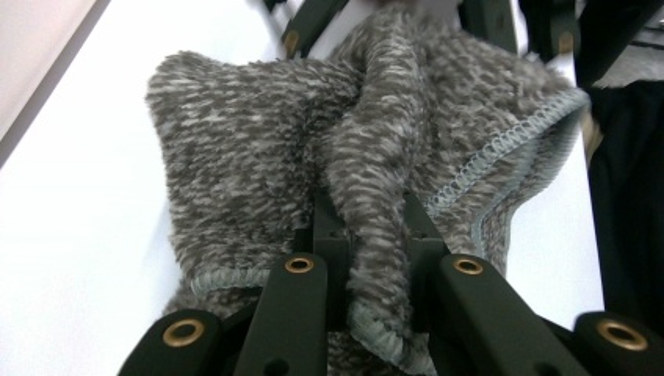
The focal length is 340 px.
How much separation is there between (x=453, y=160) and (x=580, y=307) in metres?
0.106

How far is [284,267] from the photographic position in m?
0.070

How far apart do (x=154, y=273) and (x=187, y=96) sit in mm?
93

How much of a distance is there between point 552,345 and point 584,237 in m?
0.136

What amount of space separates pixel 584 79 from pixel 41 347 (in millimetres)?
550

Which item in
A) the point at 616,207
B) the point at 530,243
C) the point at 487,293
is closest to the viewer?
the point at 487,293

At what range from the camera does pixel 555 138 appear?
9.4 cm

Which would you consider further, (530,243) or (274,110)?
(530,243)

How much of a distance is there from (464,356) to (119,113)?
0.621 ft

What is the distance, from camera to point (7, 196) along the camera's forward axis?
0.520 feet

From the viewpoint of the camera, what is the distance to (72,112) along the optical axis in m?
0.175

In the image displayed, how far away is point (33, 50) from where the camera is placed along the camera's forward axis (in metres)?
0.164

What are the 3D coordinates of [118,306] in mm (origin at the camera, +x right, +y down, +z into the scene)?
(-90, 50, 142)

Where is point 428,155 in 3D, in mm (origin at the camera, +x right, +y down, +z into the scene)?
(27, -9, 97)

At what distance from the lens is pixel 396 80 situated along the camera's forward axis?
8.5cm

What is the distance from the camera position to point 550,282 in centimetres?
14.8

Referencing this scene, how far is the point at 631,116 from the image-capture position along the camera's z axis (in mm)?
273

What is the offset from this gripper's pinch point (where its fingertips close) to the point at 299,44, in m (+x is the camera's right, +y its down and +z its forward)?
(-0.023, -0.067, 0.028)

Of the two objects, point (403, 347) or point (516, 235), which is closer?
point (403, 347)

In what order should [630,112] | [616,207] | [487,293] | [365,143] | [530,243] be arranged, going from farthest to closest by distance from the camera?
[630,112]
[616,207]
[530,243]
[365,143]
[487,293]

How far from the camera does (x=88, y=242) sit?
15.2 centimetres

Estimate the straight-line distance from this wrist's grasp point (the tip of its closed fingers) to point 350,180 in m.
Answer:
0.036

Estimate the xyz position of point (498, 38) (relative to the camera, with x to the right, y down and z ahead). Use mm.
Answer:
(63, -57, 128)

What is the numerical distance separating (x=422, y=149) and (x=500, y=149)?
0.021 metres

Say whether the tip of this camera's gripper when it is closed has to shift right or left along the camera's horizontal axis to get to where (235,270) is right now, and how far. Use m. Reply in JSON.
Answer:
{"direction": "left", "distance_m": 0.035}

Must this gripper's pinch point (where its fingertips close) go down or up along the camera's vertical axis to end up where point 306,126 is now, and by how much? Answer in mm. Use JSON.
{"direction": "up", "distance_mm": 25}

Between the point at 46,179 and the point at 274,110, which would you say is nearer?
the point at 274,110
